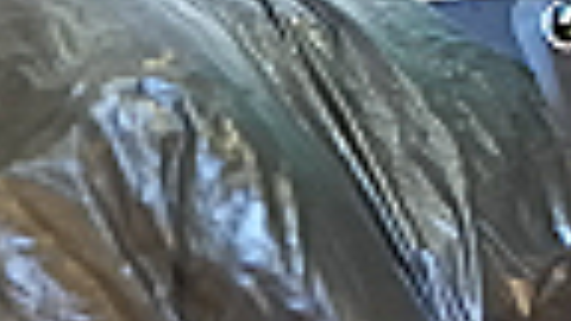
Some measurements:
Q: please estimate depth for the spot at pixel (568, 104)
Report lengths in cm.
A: 59.4 centimeters
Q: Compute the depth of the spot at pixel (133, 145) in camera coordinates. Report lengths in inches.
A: 4.9 inches
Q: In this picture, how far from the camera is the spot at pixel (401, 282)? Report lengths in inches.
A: 5.0 inches
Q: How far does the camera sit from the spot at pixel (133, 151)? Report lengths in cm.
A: 12.4 centimeters
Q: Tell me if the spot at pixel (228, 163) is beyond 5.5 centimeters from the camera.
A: yes
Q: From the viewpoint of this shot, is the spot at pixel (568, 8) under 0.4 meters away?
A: no
